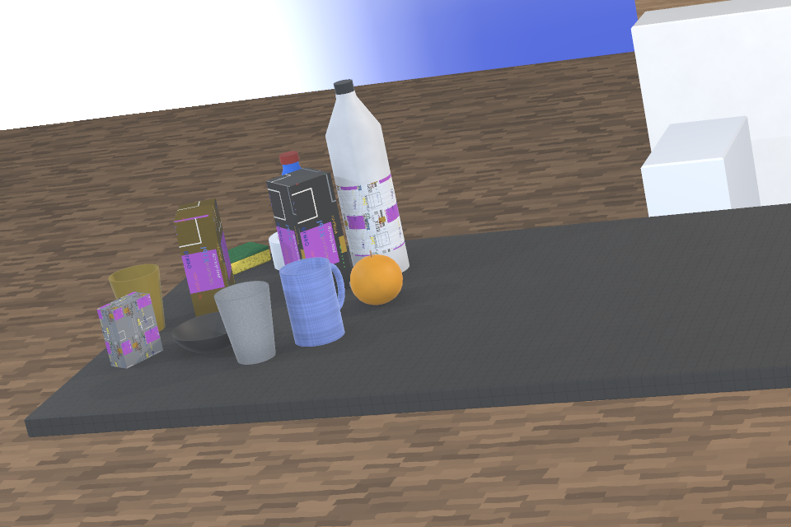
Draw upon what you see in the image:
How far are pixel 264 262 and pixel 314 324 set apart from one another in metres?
0.49

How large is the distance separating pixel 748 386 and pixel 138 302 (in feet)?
3.15

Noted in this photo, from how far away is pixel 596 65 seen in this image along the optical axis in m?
7.57

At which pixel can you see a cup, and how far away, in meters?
[248,320], 2.983 meters

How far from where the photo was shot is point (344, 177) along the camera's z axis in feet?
10.63

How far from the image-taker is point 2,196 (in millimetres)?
7446

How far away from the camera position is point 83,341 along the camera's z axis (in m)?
5.62

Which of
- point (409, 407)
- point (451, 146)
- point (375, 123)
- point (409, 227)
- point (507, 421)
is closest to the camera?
point (409, 407)

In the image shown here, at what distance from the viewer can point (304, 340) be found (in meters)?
3.04

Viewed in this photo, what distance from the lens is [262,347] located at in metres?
3.00

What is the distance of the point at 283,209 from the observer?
322.7 cm

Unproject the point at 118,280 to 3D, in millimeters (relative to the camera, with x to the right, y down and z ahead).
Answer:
(-432, 26, 3260)

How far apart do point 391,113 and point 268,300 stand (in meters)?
4.53

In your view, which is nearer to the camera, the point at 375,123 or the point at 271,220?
the point at 375,123

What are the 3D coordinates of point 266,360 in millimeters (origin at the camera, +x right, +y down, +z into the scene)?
(-186, 139, 3014)

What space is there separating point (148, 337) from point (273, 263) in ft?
1.32

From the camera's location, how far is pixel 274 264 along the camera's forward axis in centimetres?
344.5

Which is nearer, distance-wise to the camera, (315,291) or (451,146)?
(315,291)
